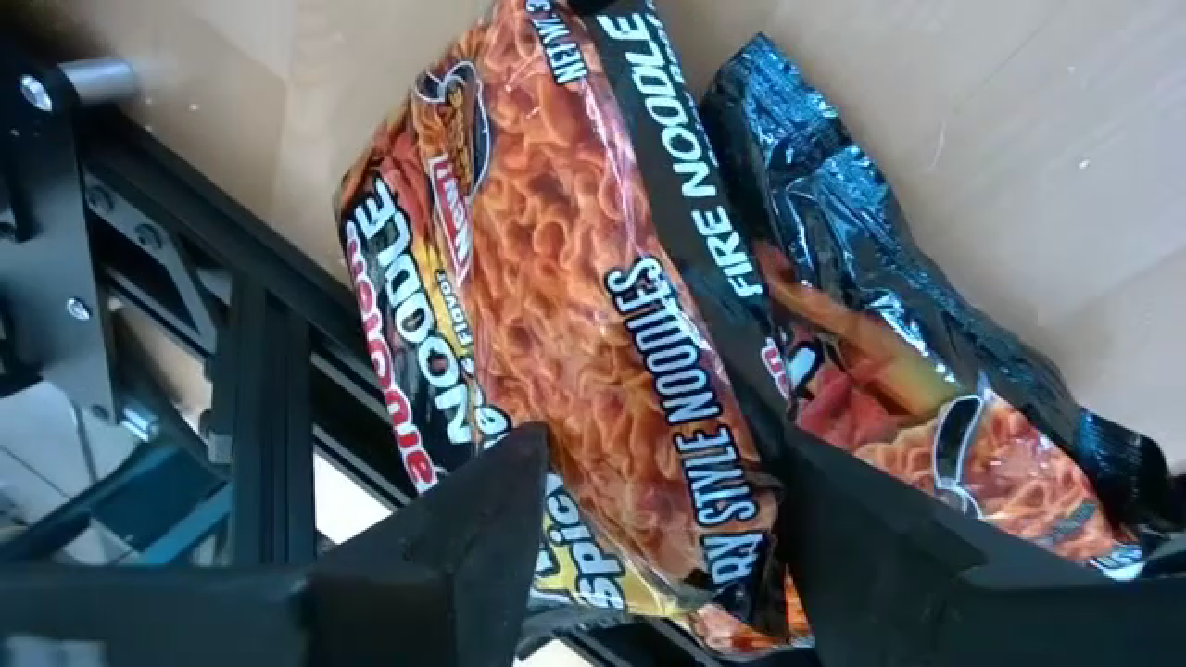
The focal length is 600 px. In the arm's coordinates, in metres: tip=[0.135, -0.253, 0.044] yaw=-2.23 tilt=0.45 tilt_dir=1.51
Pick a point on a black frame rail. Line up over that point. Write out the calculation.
Black frame rail: at (241, 371)
Going straight down, the gripper lands at: (654, 444)
Gap right in the image ≈ -0.129 m
Gap up in the image ≈ -0.028 m, ignoring height (the point only appears above the landing spot because of the viewpoint)
Image right, in the arm's axes = (cos(yaw), sin(yaw)) = (cos(-2.23), sin(-2.23)) = (-0.612, -0.790)
Image up, in the arm's axes = (-sin(yaw), cos(yaw)) = (0.790, -0.612)
Move = gap right × image right + gap up × image up = -0.129 × (-0.612, -0.790) + (-0.028) × (0.790, -0.612) = (0.057, 0.119) m
New position = tip + move = (0.135, -0.253) + (0.057, 0.119) = (0.192, -0.134) m
Length of the move = √(0.057² + 0.119²) = 0.132 m
Already lined up (within 0.02 m)? 0.132 ≥ 0.02, so no
